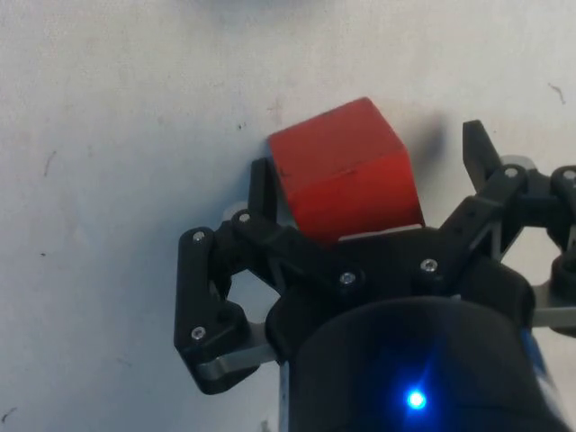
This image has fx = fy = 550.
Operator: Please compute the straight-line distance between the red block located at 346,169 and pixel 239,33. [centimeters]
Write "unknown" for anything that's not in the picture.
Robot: 6.9
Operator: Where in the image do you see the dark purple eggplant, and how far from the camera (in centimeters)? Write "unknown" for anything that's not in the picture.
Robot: unknown
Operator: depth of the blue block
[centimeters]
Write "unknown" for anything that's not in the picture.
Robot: unknown
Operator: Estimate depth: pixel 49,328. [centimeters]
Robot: 28.6
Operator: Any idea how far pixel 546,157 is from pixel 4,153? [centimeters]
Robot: 24.8
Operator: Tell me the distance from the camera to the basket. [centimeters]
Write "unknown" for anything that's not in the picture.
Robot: unknown
